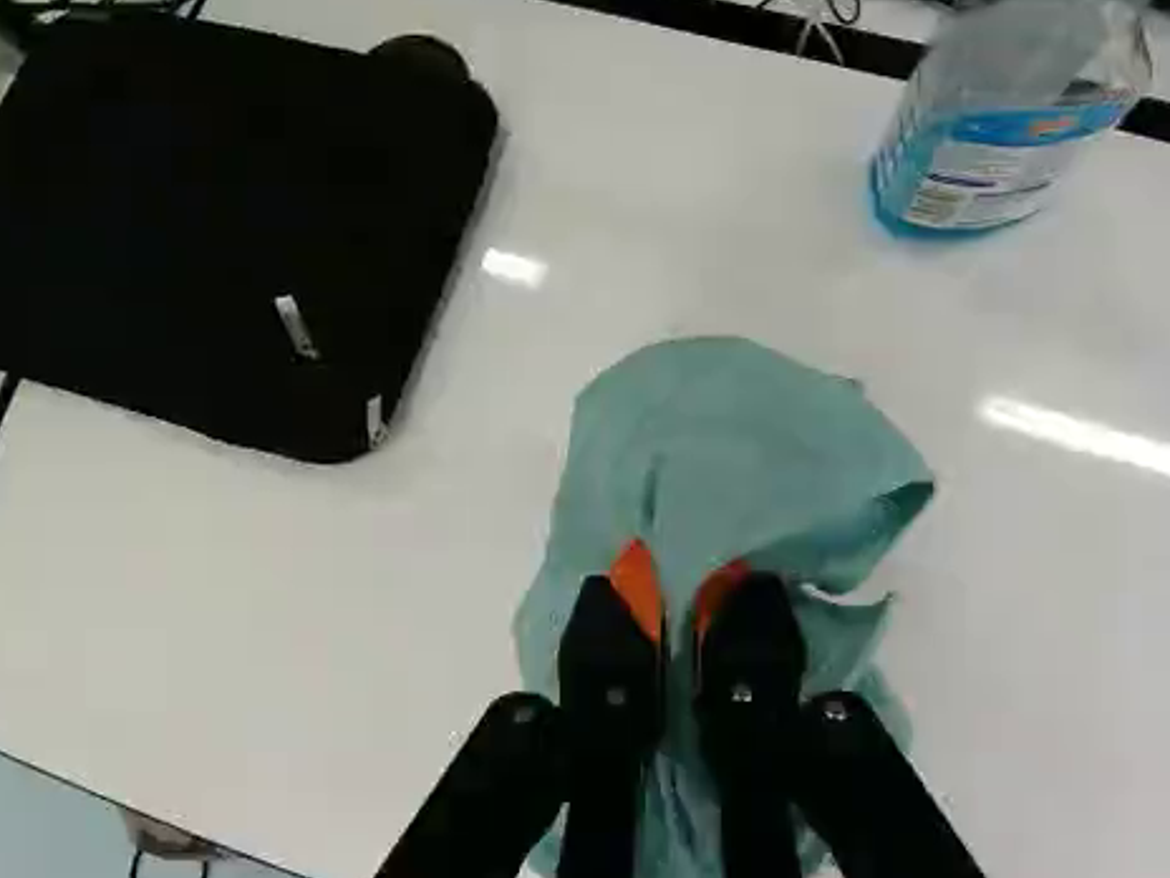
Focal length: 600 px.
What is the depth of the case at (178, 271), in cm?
37.4
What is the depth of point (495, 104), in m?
0.410
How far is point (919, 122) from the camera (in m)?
0.315
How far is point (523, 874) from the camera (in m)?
0.323
